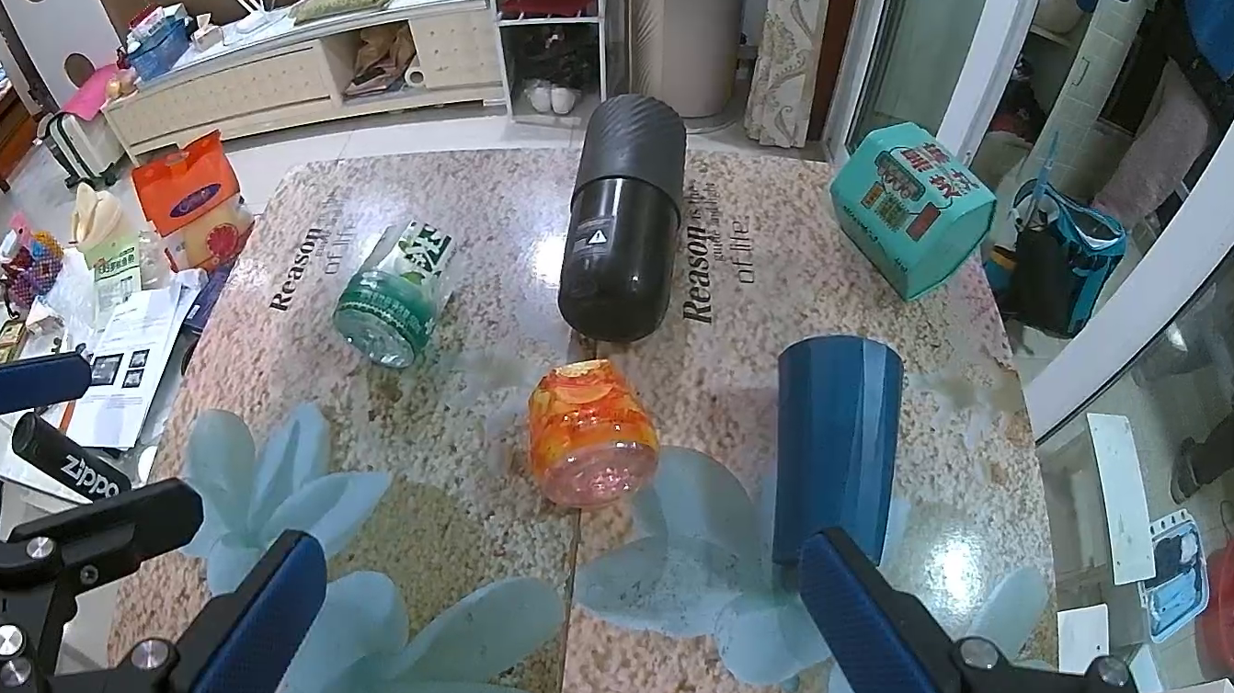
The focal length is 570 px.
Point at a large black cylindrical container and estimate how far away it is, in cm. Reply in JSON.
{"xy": [623, 233], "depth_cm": 31.8}
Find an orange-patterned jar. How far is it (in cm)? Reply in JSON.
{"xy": [591, 431], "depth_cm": 26.3}
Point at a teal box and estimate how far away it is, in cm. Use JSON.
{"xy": [911, 220], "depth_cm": 30.7}
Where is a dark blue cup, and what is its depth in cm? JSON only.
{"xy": [838, 459], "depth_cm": 24.9}
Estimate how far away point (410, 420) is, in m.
0.345
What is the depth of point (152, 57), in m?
1.420
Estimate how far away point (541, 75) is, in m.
1.635
